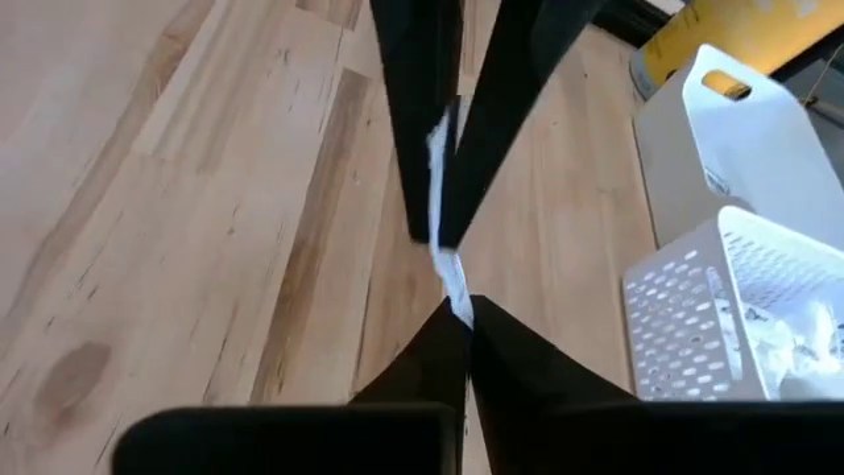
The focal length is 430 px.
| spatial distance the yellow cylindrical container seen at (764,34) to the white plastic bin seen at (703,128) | 10 centimeters |
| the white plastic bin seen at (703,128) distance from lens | 44 centimeters |
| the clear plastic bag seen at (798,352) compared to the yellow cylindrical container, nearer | the clear plastic bag |
